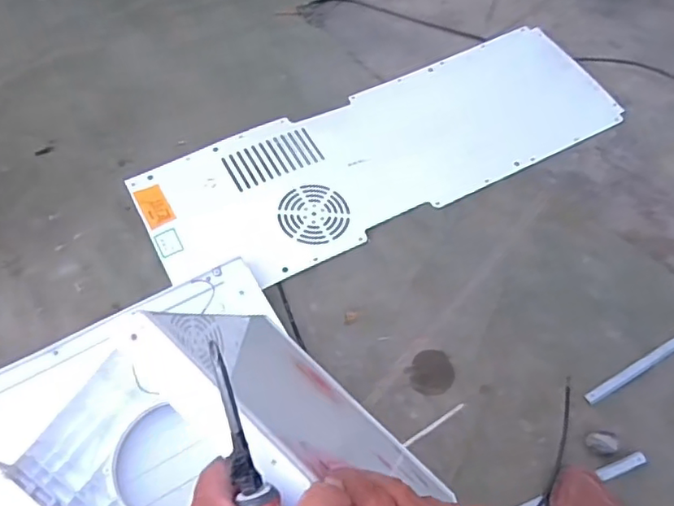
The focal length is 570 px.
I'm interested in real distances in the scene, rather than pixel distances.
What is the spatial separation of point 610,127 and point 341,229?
53.0 centimetres

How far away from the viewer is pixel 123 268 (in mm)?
861

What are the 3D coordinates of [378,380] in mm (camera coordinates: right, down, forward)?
(57, 176, 792)

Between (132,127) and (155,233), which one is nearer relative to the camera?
(155,233)

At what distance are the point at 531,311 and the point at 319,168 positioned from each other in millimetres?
404

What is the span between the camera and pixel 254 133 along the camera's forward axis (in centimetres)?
98.0

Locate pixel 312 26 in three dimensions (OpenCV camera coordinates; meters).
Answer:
(-0.047, -0.440, 1.116)

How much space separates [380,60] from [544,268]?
507mm

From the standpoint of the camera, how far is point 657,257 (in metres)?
0.900

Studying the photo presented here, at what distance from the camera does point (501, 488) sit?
0.712 meters

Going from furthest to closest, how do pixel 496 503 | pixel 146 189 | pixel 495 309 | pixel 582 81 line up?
pixel 582 81 > pixel 146 189 > pixel 495 309 > pixel 496 503

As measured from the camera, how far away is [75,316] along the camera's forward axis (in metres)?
0.810

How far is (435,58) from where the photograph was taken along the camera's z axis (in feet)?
3.605

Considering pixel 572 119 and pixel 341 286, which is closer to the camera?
pixel 341 286

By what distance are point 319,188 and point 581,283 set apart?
43.3 centimetres

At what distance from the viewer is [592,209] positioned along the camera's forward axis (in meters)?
0.927

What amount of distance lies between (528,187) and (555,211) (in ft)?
0.194

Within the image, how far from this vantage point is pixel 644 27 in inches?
46.45

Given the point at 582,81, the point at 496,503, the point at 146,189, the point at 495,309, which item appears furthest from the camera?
the point at 582,81

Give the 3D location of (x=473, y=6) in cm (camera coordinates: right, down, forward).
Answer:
(28.5, -51.3, 119.6)

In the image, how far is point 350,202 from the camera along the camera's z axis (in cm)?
92.8

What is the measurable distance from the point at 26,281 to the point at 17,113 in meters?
0.335

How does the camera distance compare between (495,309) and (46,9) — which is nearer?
(495,309)
